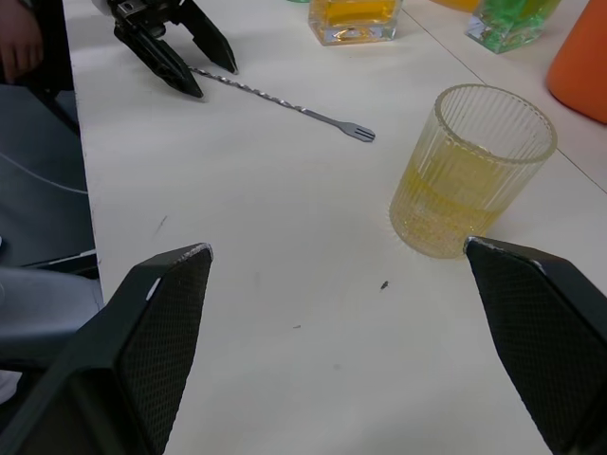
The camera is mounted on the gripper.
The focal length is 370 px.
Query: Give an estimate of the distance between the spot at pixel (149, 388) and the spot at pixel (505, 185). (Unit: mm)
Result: 208 millimeters
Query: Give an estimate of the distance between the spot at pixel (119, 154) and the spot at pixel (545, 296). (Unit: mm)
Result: 293 millimeters
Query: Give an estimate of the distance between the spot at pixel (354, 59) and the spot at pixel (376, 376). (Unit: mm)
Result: 331 millimeters
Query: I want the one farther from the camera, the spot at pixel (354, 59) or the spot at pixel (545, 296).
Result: The spot at pixel (354, 59) is more distant.
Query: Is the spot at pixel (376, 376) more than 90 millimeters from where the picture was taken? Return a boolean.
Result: true
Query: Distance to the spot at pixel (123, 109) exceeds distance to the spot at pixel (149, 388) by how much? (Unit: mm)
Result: Close to 250 millimeters.
